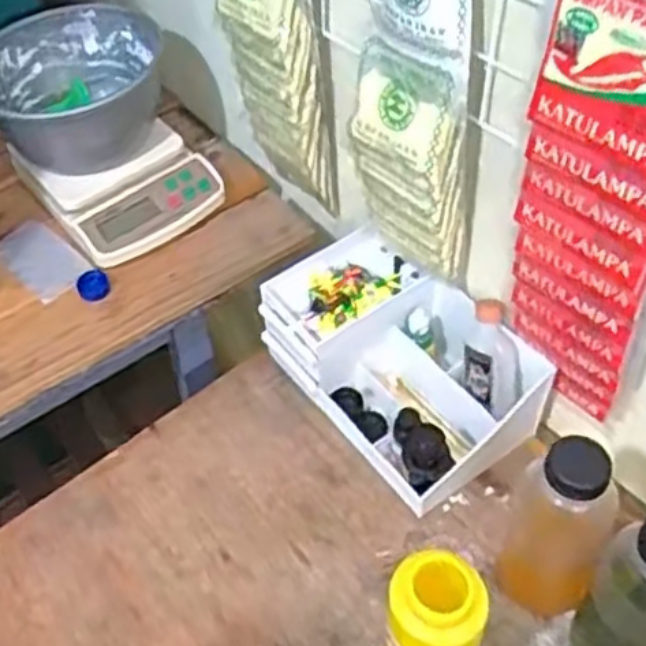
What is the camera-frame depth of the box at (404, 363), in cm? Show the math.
Opposite edges: (313, 254), (502, 460)
True size parallel to the image plane ≈ 25.7 cm
Size in pixels = sqrt((502 - 313)^2 + (460 - 254)^2) = 280 px
Focal length ≈ 860 px
Depth = focal length * true size / size in pixels = 860 * 25.7 / 280 = 78.9 cm
